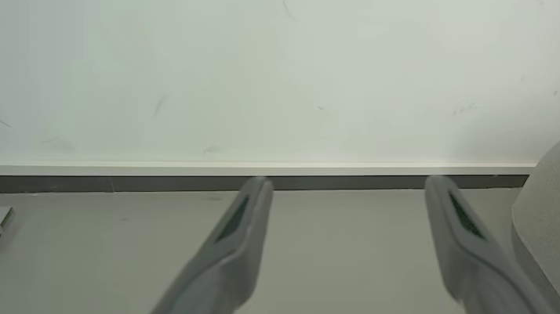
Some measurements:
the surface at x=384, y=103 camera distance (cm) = 71.6
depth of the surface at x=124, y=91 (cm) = 68.5
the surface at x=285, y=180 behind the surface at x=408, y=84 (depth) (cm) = 11.4
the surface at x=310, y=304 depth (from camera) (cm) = 61.7
